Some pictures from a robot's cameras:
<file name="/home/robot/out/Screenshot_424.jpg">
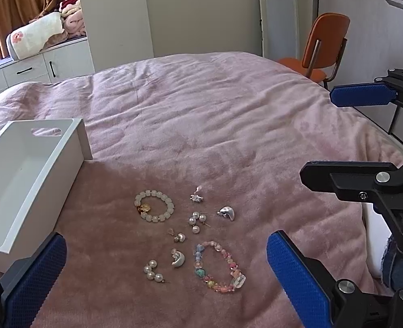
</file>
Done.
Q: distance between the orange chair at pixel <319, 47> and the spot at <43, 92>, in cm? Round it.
117 cm
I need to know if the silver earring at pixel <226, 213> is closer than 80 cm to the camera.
yes
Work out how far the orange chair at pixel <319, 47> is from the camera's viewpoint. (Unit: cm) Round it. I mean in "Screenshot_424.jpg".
95 cm
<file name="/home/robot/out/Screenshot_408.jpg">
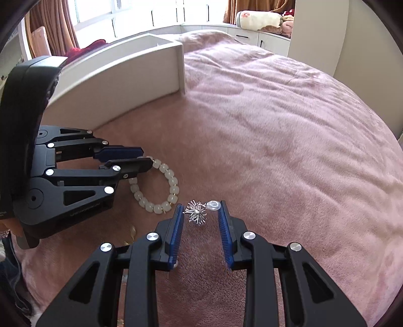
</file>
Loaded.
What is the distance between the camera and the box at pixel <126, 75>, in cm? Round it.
18 cm
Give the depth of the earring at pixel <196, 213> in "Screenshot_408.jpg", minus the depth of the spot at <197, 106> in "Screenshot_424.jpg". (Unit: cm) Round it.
-52 cm
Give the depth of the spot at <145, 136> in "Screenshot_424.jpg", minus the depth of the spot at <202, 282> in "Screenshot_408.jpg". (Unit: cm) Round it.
43 cm
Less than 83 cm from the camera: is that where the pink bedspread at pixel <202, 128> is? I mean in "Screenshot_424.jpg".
yes
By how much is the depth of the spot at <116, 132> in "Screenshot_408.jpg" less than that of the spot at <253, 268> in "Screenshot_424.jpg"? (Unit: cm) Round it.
11 cm
